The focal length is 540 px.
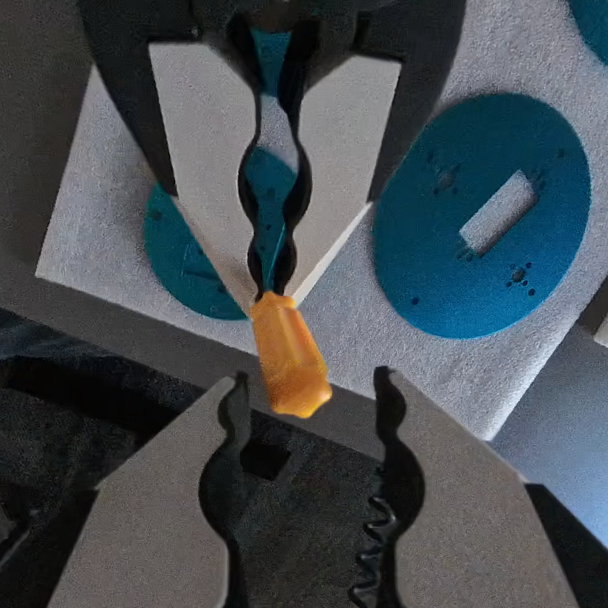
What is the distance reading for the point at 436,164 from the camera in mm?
275

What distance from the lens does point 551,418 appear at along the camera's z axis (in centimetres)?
35.1

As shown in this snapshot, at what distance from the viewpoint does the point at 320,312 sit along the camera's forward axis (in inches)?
11.42

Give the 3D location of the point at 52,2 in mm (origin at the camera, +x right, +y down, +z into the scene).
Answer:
(-92, -106, 232)

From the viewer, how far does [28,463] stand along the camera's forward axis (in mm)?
1032

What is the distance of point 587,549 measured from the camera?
7.3cm

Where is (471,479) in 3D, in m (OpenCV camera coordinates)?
(0.030, 0.032, 0.089)

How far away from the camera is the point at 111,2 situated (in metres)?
0.14

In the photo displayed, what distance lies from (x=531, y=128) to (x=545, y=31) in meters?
0.04

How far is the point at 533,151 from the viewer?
28.4 centimetres

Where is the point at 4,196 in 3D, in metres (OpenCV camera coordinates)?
(-0.126, -0.041, 0.246)

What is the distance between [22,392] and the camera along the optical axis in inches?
37.32

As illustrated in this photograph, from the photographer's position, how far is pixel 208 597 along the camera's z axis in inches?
2.63
